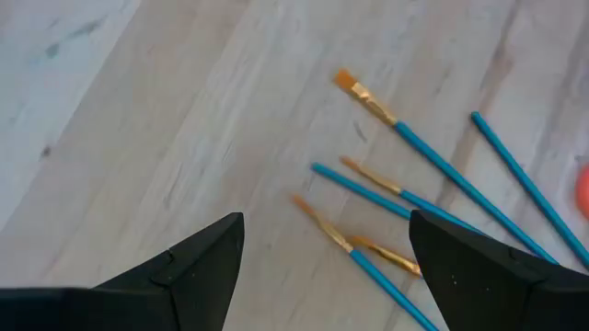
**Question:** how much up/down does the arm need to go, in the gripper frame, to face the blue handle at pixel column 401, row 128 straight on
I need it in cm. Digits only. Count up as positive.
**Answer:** 2.0

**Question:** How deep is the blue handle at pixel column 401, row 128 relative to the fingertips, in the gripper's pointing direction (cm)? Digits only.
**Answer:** 6.5

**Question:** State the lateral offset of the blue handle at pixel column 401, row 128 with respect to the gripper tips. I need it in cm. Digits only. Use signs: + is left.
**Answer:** -4.7

